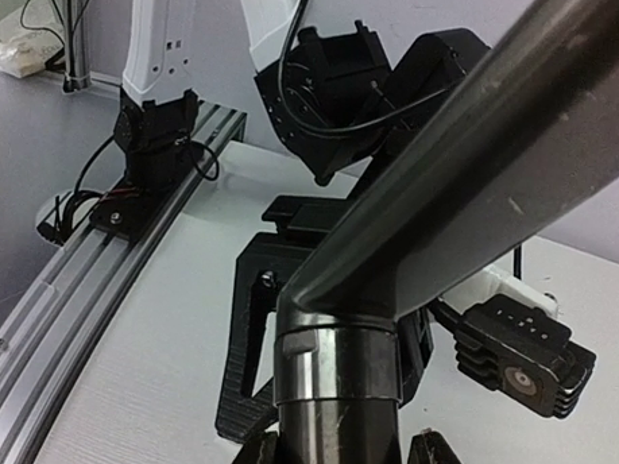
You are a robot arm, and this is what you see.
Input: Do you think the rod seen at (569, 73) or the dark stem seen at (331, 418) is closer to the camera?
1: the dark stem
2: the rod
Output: 2: the rod
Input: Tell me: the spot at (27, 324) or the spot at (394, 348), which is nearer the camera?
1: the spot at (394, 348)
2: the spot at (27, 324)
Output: 1: the spot at (394, 348)
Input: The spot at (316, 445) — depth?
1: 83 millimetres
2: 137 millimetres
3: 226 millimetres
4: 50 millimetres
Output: 1: 83 millimetres
